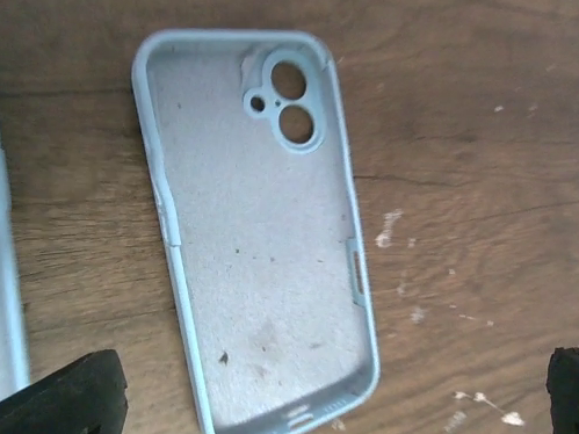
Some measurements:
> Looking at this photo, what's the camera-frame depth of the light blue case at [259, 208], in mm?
175 millimeters
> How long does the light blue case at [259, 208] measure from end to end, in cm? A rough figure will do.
15 centimeters
